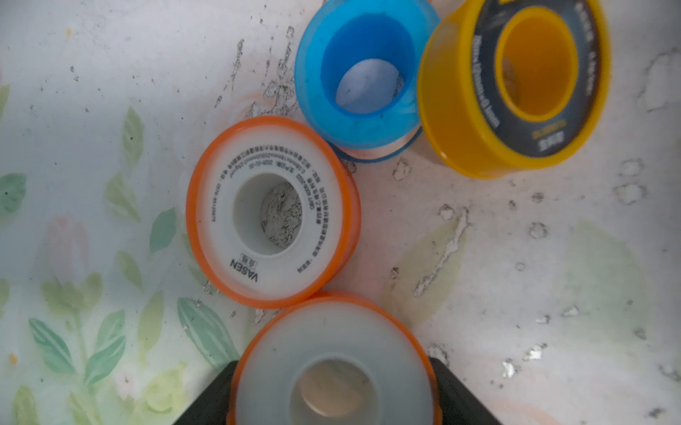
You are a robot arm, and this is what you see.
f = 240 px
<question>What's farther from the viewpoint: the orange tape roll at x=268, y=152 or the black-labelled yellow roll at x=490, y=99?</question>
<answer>Of the orange tape roll at x=268, y=152 and the black-labelled yellow roll at x=490, y=99, the more distant from the viewpoint is the orange tape roll.</answer>
